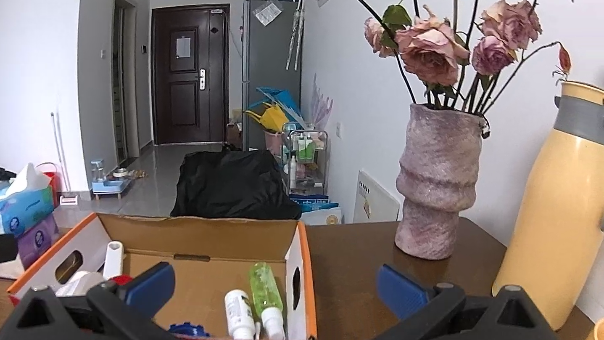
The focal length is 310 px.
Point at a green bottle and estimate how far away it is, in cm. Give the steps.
Position in the image: (267, 302)
Endpoints: (254, 307), (280, 298)
Size in pixels = sqrt((280 - 254)^2 + (307 - 298)^2) = 28 px
Actual size ≈ 3.2 cm
Distance = focal length * actual size / size in pixels = 310 * 3.2 / 28 = 35.4 cm
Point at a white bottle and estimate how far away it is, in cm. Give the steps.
Position in the image: (237, 306)
Endpoints: (226, 317), (252, 313)
Size in pixels = sqrt((252 - 226)^2 + (317 - 313)^2) = 26 px
Actual size ≈ 2.8 cm
Distance = focal length * actual size / size in pixels = 310 * 2.8 / 26 = 33.4 cm
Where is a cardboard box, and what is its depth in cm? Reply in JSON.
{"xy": [212, 256], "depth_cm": 47.1}
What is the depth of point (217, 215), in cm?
151.1
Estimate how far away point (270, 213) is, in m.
1.46
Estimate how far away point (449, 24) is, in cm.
24.9
